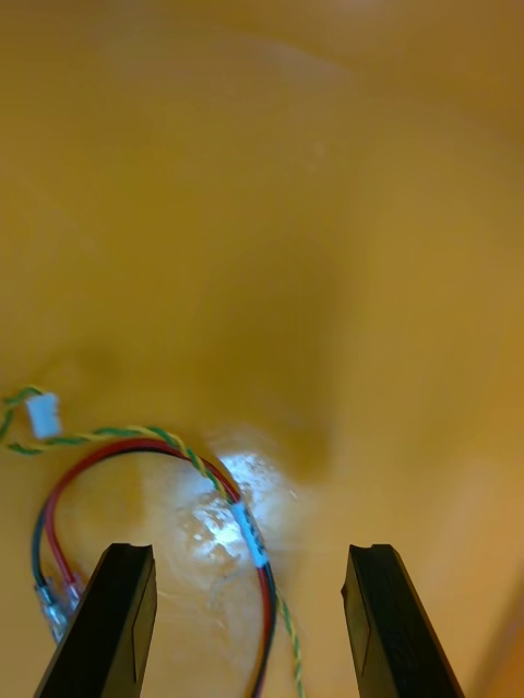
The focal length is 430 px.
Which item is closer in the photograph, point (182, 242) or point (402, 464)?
point (182, 242)

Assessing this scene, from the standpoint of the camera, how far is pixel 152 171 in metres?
0.09

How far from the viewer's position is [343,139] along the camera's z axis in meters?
0.10

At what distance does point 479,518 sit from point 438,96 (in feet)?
0.41

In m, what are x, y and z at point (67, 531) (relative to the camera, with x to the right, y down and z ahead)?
(-0.049, 0.049, 0.114)

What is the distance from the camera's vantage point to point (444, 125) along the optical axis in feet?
0.34

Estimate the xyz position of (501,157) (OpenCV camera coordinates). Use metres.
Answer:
(0.062, -0.048, 0.107)

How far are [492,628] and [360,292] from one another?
0.14m

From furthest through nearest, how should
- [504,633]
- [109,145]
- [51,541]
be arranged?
1. [504,633]
2. [51,541]
3. [109,145]

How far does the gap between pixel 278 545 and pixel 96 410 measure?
6.8cm

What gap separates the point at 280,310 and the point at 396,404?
45 mm

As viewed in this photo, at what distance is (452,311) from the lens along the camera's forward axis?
0.385ft

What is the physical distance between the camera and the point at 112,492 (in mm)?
113

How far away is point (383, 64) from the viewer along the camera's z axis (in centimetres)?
9.5

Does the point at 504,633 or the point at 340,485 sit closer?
the point at 340,485

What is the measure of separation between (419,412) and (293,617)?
79 mm

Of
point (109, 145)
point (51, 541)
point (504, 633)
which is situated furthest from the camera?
point (504, 633)

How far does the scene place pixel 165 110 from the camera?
0.295 feet

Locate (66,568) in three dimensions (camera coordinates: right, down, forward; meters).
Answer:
(-0.051, 0.060, 0.117)

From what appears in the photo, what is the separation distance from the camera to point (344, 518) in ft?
0.43

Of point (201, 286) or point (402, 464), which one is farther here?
point (402, 464)

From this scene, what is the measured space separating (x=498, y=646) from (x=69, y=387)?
0.18 m

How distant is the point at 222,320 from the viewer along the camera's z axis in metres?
0.11
